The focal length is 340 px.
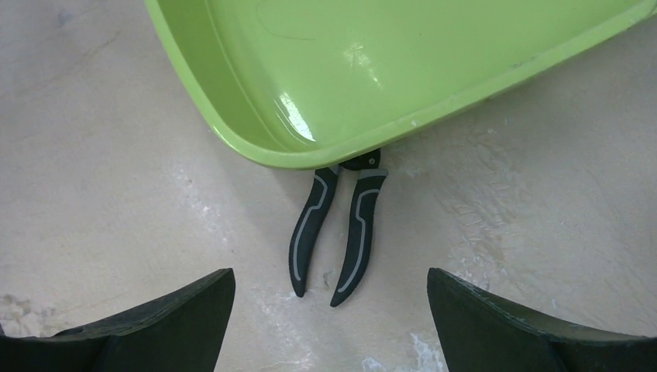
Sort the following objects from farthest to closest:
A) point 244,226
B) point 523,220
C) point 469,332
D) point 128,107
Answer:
point 128,107, point 244,226, point 523,220, point 469,332

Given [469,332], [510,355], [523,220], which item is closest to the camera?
[510,355]

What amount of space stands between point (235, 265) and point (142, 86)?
0.583ft

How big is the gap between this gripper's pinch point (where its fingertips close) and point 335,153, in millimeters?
58

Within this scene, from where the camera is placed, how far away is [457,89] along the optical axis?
252mm

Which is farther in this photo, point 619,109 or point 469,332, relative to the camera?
point 619,109

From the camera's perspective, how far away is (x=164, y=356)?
83 millimetres

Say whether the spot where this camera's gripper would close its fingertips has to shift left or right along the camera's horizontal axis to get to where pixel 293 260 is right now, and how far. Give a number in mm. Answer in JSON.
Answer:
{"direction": "left", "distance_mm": 28}

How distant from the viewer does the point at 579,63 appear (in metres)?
0.245

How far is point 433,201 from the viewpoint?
0.246 m

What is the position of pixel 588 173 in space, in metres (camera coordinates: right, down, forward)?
(0.180, -0.012, 0.235)

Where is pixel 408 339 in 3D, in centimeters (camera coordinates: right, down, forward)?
(5.3, 10.6, 23.7)

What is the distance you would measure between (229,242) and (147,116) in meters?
0.133

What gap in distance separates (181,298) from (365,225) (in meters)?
0.158

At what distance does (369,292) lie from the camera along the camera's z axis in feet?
0.801

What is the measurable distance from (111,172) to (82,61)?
111 millimetres

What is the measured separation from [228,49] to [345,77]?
100mm

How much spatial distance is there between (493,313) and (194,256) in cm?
23.6

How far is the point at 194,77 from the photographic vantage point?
0.186 metres

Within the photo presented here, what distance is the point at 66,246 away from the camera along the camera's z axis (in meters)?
0.283

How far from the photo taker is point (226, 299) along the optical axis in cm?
13.2

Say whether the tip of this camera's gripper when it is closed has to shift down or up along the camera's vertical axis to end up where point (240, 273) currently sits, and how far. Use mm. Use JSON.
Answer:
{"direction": "down", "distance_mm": 29}

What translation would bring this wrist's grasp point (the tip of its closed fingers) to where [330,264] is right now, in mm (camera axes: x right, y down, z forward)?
(-1, 19, 104)

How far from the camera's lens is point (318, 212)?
0.248 meters

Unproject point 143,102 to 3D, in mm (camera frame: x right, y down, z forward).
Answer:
(-166, -76, 290)

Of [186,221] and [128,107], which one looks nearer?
[186,221]

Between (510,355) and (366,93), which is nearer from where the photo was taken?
(510,355)
